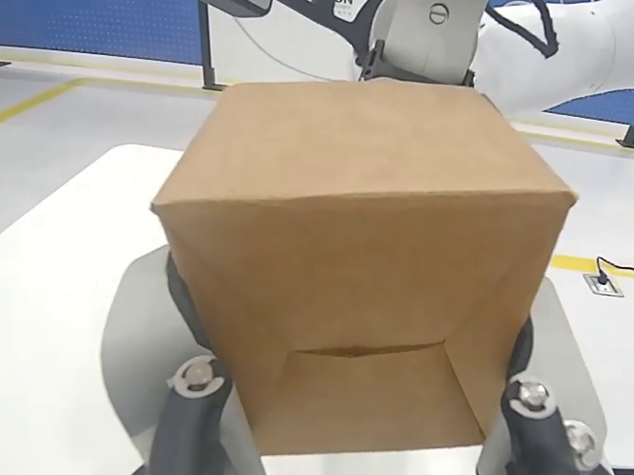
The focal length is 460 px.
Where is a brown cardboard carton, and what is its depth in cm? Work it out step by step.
Position in the image: (356, 229)
Endpoints: (180, 272), (548, 261)
Size in the image = √((548 - 180)² + (272 - 261)²) = 368 px
Real size ≈ 7.8 cm
Depth = focal length · real size / size in the image = 460 · 7.8 / 368 = 9.8 cm
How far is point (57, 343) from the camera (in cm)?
36.5
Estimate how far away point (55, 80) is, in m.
2.813
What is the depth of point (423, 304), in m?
0.101
